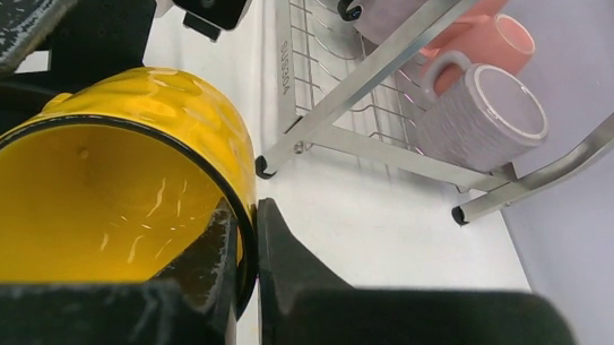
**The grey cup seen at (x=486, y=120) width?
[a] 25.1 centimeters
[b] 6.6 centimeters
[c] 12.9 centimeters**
c

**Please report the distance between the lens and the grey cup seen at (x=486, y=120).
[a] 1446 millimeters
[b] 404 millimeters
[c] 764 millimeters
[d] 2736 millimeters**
b

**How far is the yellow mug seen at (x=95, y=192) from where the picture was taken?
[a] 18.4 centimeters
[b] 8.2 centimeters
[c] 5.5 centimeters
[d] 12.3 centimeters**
a

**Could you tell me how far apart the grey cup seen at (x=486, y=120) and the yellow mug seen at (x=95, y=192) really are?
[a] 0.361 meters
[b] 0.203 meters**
a

